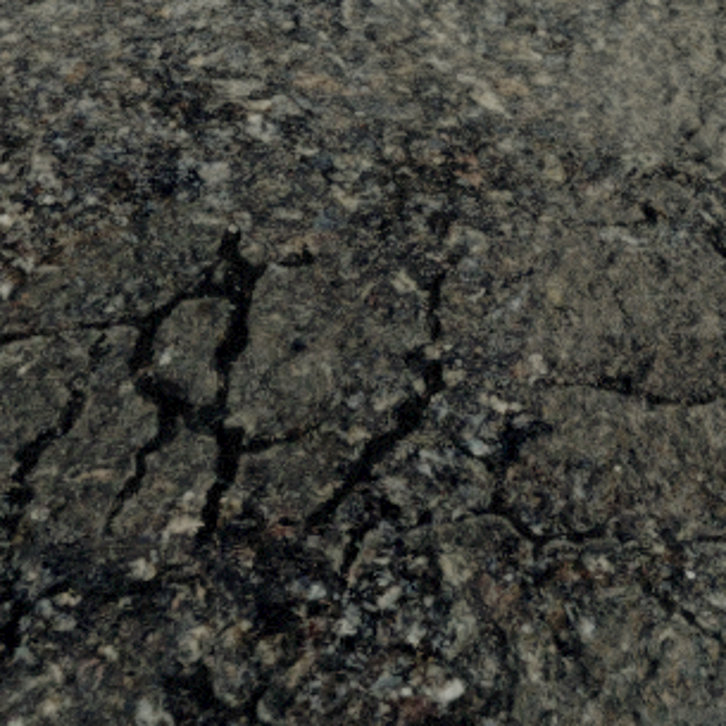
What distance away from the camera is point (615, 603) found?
151 cm

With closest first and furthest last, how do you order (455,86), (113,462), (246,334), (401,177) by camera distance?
(113,462) < (246,334) < (401,177) < (455,86)

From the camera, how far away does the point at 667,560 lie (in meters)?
1.55

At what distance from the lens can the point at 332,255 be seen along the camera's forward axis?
1.70m

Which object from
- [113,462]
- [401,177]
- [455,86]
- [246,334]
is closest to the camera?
[113,462]

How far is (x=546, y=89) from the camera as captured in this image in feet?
6.34

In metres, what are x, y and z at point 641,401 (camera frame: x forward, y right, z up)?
(1.65, 0.60, -0.07)

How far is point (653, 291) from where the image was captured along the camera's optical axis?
1.75 metres

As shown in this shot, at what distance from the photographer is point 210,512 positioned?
1.50 meters

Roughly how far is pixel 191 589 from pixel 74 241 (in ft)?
2.44

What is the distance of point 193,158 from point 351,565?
0.95m

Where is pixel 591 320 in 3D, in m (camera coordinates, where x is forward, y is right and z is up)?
(1.71, 0.52, 0.10)

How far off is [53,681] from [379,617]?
1.76 ft

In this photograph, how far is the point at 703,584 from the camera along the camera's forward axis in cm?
154

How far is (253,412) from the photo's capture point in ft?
5.13

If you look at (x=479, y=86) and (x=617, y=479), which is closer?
(x=617, y=479)

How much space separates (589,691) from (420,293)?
802 mm

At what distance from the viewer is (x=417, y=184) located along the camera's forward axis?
1.78m

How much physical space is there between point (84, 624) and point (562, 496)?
887 mm

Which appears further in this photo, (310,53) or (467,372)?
(310,53)

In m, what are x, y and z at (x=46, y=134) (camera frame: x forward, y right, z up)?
(1.73, -0.73, 0.53)

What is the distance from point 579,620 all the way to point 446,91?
1.25m

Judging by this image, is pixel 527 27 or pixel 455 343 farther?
pixel 527 27
